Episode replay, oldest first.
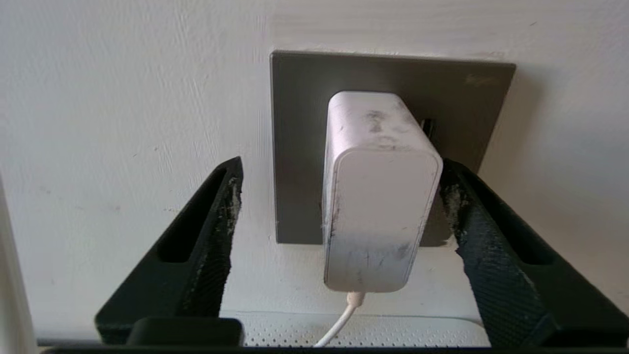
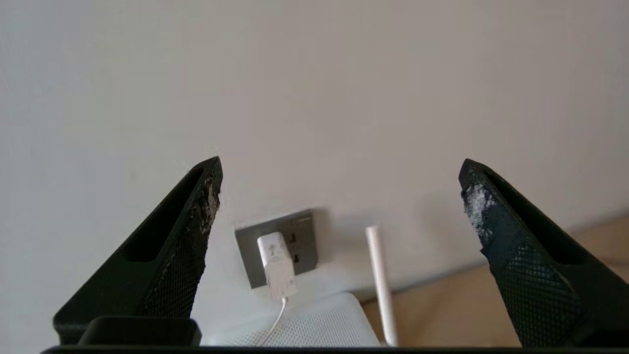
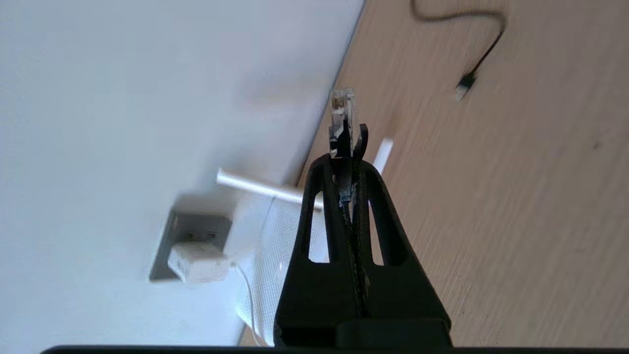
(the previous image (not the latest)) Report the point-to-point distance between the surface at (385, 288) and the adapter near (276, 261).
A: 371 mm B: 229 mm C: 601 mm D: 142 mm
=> D: 142 mm
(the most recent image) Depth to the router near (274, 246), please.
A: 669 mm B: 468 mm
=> B: 468 mm
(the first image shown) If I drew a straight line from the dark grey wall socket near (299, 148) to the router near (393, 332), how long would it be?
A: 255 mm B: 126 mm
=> B: 126 mm
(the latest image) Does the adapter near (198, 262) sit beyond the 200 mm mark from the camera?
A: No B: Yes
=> B: Yes
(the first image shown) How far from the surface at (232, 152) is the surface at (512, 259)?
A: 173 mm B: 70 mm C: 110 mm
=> C: 110 mm
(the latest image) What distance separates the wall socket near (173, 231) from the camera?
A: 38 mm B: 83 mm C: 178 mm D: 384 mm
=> D: 384 mm
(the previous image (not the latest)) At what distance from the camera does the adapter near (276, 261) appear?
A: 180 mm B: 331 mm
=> B: 331 mm
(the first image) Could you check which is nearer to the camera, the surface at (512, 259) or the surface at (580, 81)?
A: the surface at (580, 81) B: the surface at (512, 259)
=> B: the surface at (512, 259)
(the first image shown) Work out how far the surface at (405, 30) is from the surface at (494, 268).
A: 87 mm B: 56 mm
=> A: 87 mm
